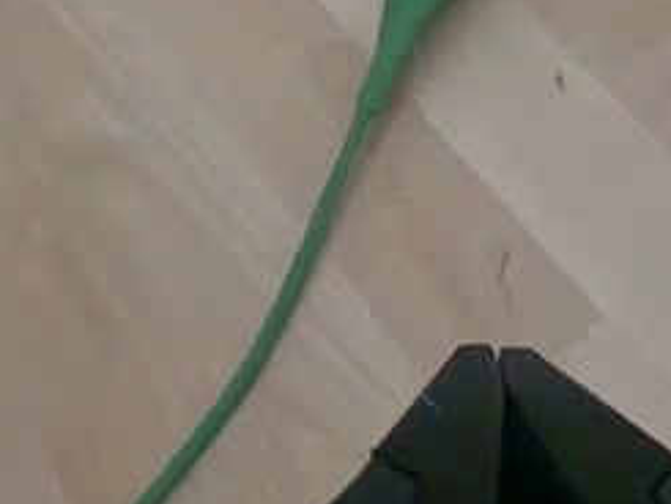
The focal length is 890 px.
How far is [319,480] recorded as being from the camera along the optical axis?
23.1cm

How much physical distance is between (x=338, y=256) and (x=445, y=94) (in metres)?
0.058

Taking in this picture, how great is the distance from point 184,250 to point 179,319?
0.067 ft

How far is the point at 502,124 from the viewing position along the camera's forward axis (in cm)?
25.2

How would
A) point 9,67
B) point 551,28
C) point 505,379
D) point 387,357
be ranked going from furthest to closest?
point 9,67 → point 551,28 → point 387,357 → point 505,379

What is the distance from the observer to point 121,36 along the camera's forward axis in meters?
0.290

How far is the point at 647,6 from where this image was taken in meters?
0.255

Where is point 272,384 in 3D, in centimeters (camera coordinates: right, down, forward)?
(-1.6, 3.5, 24.1)

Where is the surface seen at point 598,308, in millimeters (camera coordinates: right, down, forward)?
(70, 15, 229)

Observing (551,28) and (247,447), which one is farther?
(551,28)

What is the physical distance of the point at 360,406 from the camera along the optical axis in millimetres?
234

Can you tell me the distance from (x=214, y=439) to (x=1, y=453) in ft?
0.197

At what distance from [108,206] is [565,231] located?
13.4cm

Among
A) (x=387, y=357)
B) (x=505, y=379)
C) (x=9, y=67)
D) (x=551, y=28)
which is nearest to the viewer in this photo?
(x=505, y=379)

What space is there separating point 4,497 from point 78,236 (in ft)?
0.244

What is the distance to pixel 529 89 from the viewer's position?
25.4 cm

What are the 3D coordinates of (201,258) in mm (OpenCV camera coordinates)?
(-37, 2, 258)

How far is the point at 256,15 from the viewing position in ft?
0.926

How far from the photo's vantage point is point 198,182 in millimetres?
266

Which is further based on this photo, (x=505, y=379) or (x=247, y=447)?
(x=247, y=447)

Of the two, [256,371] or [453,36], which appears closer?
[256,371]

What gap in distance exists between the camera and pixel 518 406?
8.5cm

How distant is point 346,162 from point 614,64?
0.084 m
